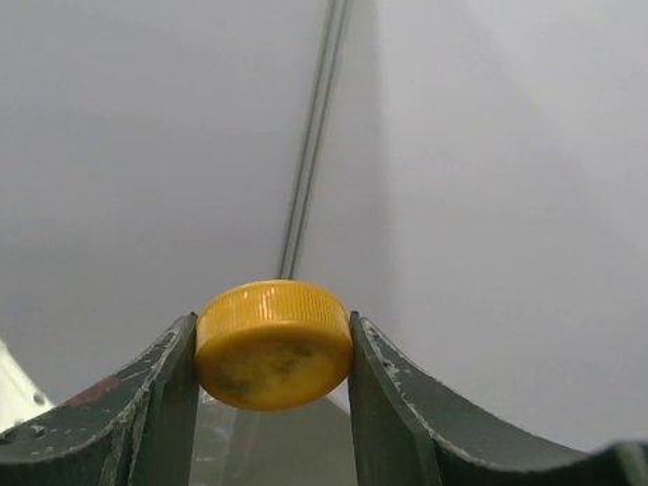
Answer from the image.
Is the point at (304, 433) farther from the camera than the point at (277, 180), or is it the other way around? point at (277, 180)
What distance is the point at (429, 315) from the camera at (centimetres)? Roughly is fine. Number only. 90
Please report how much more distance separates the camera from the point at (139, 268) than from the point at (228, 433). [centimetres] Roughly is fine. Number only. 24
